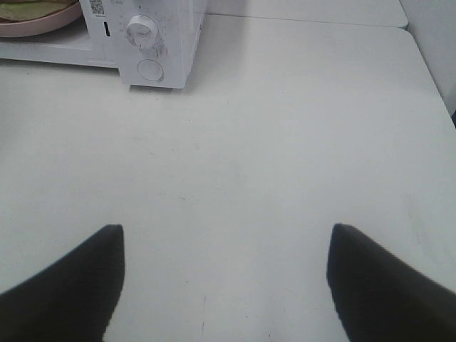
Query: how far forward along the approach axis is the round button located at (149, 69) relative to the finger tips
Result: 40.9cm
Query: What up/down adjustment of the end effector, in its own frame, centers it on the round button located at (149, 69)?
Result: Up: 0.9cm
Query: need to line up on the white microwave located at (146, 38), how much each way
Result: Left: 9.3cm / up: 5.1cm
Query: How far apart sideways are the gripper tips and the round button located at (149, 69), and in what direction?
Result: Left: 10.1cm
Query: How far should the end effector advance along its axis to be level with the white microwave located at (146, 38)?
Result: 36.5cm
